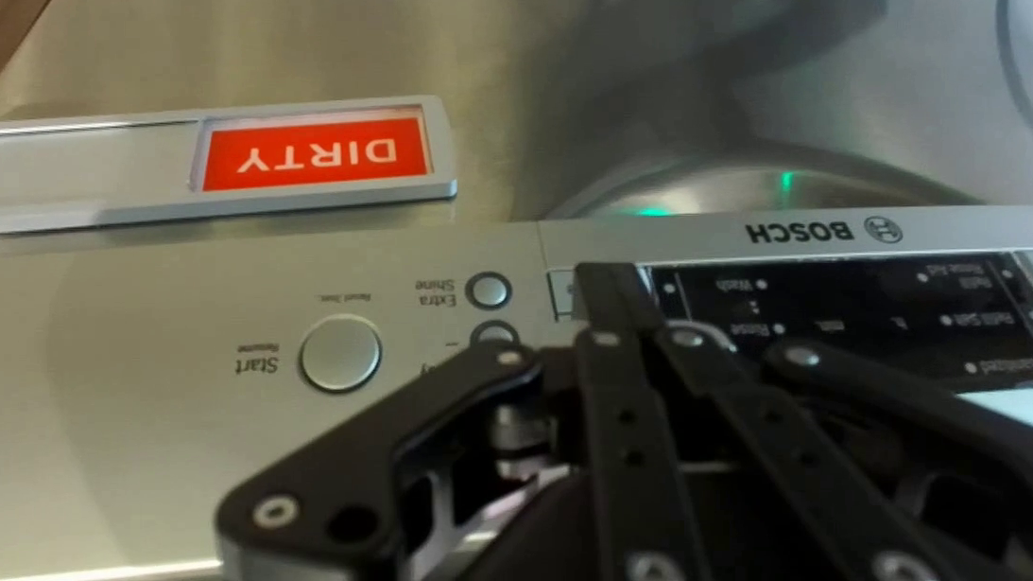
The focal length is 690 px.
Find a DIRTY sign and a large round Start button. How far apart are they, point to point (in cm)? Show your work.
DIRTY sign: pixel (316, 153), depth ≈ 23.7 cm
Large round Start button: pixel (341, 356), depth ≈ 17.9 cm
Offset in the image plane ≈ 6.3 cm
Depth offset = 23.7 − 17.9 = 5.8 cm
Straight-line distance = √(offset in the image plane² + depth offset²) = √(6.3² + 5.8²) = 8.6 cm
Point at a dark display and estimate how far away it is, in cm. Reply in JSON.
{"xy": [859, 315], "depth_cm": 19.9}
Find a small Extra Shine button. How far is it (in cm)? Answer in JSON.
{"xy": [490, 290], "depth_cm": 19.3}
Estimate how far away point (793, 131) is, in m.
0.28
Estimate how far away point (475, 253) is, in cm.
20.1
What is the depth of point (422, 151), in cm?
24.1
